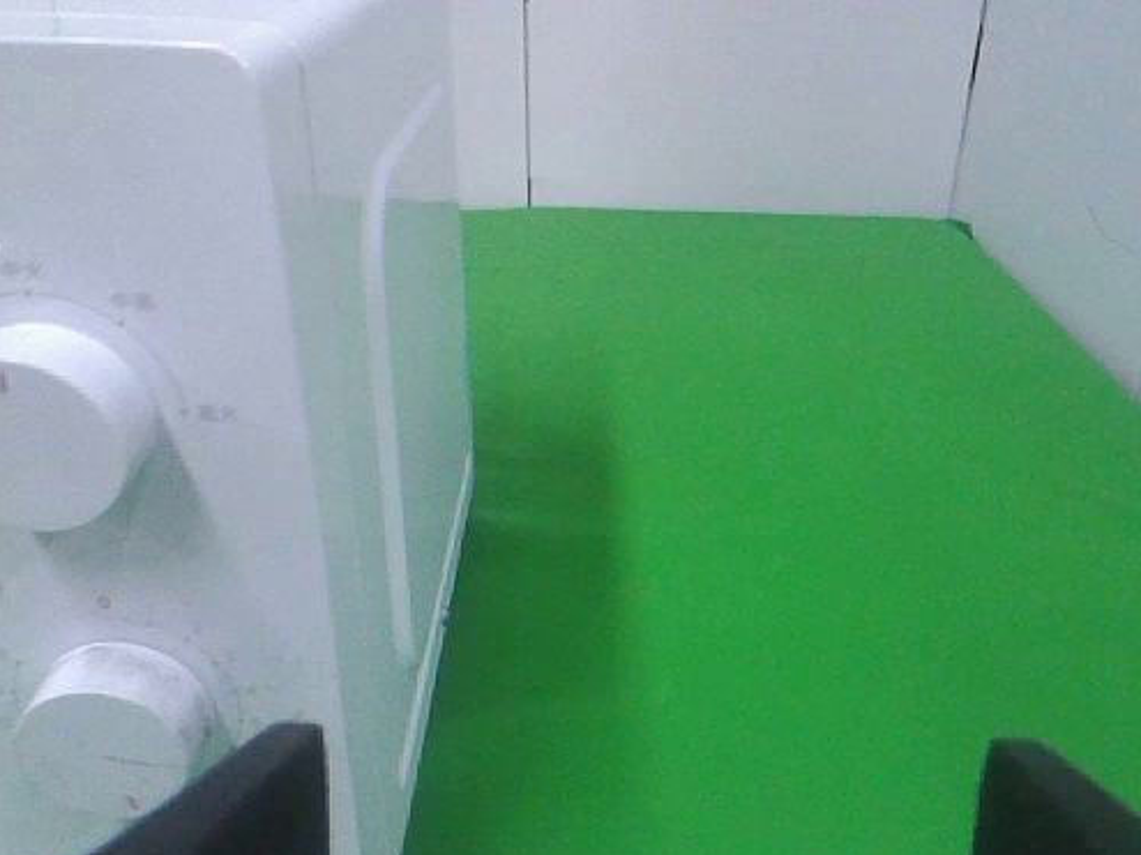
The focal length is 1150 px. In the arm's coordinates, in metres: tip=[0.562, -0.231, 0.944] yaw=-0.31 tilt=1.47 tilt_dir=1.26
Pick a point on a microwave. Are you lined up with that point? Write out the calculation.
Microwave: pixel (155, 462)
Going straight down, the gripper lands: below the image
Error right in the image ≈ -0.099 m
Error up in the image ≈ 0.122 m
Image right, in the arm's axes = (cos(yaw), sin(yaw)) = (cos(-0.31), sin(-0.31)) = (0.952, -0.305)
Image up, in the arm's axes = (-sin(yaw), cos(yaw)) = (0.305, 0.952)
Move = error right × image right + error up × image up = -0.099 × (0.952, -0.305) + 0.122 × (0.305, 0.952) = (-0.057, 0.146) m
Goal = tip + move = (0.562, -0.231) + (-0.057, 0.146) = (0.505, -0.085) m
Length of the move = √((-0.057)² + 0.146²) = 0.157 m
Lined up (within 0.02 m)? 0.157 ≥ 0.02, so no
